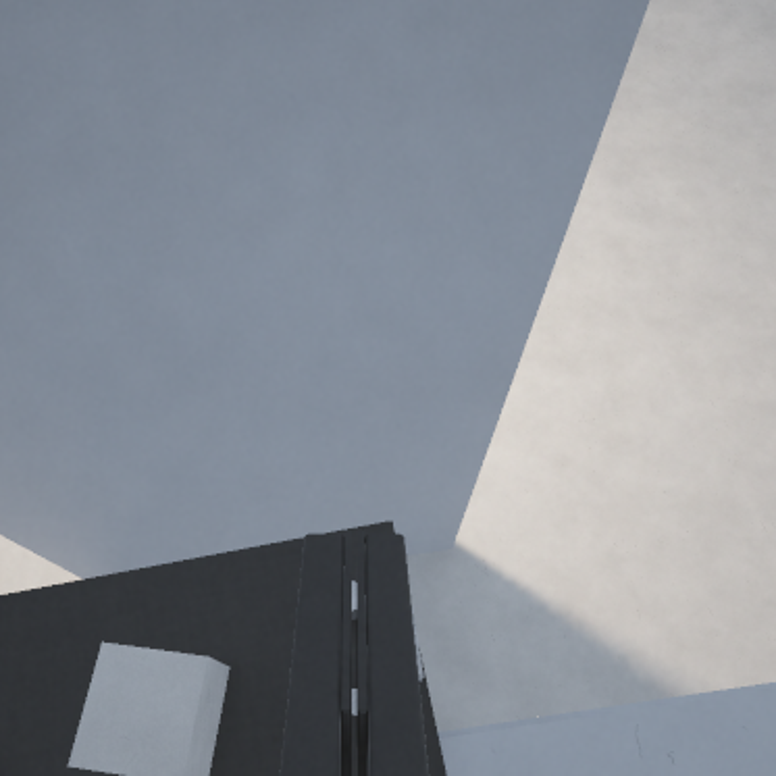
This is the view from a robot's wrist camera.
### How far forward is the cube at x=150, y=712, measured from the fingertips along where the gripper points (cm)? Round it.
Roughly 5cm.

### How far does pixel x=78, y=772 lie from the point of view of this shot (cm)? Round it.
Roughly 24cm.

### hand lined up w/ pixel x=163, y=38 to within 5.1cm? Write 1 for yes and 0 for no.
0

